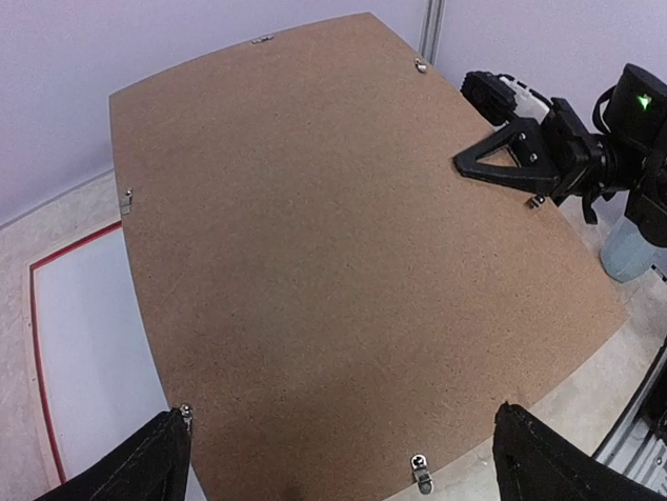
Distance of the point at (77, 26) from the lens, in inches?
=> roughly 14 inches
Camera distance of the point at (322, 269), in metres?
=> roughly 0.23 metres
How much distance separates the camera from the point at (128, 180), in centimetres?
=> roughly 26 centimetres
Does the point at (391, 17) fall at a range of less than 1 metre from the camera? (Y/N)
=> Y
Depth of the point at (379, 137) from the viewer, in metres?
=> roughly 0.28 metres
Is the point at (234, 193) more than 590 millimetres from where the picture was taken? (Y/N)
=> N
